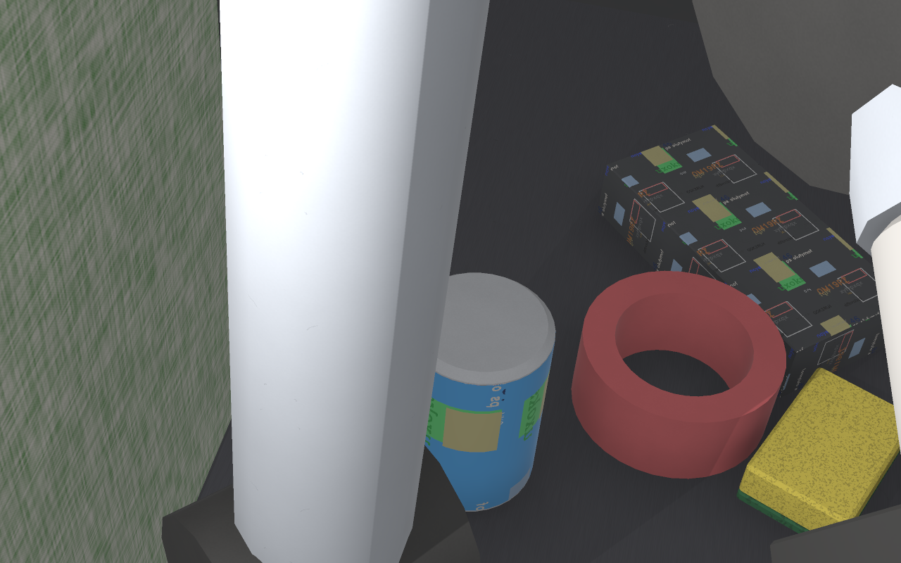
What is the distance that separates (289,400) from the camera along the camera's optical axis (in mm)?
445

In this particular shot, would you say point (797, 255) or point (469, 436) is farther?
point (797, 255)

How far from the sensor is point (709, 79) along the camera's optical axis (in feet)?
3.323

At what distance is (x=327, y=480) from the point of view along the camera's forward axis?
1.559ft

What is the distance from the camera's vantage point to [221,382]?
4.662 feet

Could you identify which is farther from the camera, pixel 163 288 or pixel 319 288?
pixel 163 288

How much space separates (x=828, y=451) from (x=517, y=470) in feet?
0.550

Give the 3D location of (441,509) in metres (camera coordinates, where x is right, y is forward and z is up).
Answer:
(-0.004, 0.560, -0.092)

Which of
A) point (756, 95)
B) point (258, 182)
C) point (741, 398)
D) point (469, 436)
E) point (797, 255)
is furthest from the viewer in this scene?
point (797, 255)

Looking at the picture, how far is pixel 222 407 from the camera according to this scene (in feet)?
4.737

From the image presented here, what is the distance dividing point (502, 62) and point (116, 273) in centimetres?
32.8

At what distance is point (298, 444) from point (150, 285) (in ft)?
2.290

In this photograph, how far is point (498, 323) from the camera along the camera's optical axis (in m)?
0.676

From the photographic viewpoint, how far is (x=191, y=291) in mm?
1252

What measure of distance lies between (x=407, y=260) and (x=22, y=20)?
48.7 cm

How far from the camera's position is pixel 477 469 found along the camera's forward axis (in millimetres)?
701

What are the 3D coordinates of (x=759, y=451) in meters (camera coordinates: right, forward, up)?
(0.163, 0.737, -0.090)
